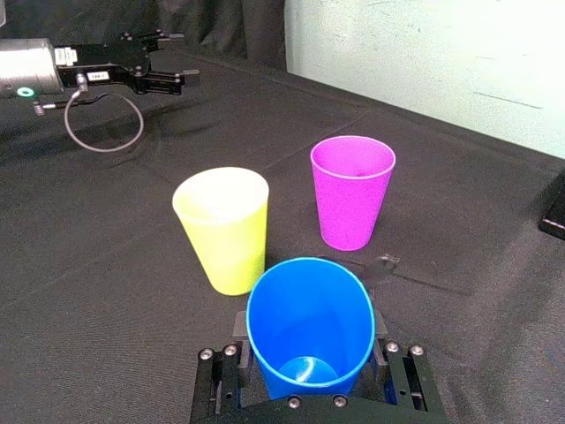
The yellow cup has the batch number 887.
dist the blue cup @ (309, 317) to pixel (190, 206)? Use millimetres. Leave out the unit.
115
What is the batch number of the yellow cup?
887
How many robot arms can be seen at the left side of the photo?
There is one robot arm at the left side.
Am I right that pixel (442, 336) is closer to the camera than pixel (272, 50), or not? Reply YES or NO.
YES.
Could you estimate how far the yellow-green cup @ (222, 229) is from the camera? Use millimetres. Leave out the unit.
212
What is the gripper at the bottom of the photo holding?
A blue cup
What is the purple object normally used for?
It is a cup, normally used for holding drinks.
